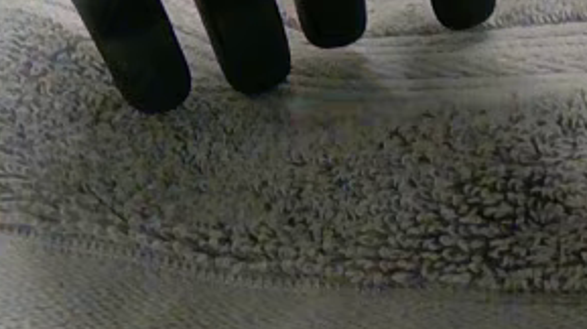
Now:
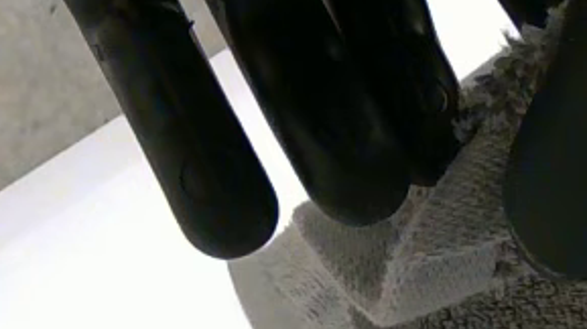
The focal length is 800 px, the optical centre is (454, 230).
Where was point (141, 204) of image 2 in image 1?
out of view
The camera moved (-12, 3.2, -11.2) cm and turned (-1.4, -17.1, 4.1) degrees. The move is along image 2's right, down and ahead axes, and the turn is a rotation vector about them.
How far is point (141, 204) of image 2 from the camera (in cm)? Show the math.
In image 1: out of view, so can't triangulate
Depth by eye ≈ 47.8 cm
